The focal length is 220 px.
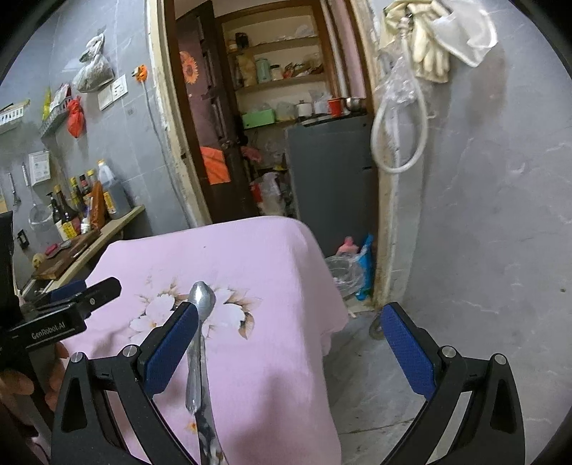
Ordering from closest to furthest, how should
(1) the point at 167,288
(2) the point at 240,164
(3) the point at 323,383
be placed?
(3) the point at 323,383 → (1) the point at 167,288 → (2) the point at 240,164

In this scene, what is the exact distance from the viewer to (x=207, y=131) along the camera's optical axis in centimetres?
131.6

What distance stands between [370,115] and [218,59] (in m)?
1.196

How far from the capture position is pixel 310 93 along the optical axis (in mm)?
1611

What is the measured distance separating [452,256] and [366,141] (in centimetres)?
69.5

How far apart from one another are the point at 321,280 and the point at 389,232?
506 millimetres

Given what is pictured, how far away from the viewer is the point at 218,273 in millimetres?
297

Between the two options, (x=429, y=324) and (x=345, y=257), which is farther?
(x=345, y=257)

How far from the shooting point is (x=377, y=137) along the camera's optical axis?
48.8cm

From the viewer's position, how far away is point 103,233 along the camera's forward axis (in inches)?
22.52

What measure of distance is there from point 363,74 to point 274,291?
2.519 feet

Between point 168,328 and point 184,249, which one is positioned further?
point 184,249

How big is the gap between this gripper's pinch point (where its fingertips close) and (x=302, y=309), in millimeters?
107

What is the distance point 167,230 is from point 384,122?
89.0cm

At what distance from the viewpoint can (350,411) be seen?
619 millimetres

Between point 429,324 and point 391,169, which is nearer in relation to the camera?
point 391,169

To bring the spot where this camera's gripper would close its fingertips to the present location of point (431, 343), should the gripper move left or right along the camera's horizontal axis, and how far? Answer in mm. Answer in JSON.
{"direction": "right", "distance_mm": 57}

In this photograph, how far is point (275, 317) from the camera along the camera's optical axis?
8.58 inches

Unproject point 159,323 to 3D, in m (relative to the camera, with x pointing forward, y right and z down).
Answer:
(0.228, -0.160, 0.103)

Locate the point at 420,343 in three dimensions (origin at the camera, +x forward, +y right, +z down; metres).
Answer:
(0.069, 0.053, 0.041)

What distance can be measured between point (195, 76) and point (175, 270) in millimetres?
1480

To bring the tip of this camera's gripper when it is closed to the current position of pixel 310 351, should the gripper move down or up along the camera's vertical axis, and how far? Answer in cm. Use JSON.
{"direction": "down", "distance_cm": 7.0}

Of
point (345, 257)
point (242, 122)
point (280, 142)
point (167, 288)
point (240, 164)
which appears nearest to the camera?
point (167, 288)

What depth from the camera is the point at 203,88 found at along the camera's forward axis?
114.4 centimetres

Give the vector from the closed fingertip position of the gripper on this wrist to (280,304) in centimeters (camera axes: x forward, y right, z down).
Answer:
(10.2, -0.9, 3.2)

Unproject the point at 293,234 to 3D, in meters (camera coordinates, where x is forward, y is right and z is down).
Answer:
(0.344, 0.009, -0.012)

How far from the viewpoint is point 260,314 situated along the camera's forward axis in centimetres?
22.3
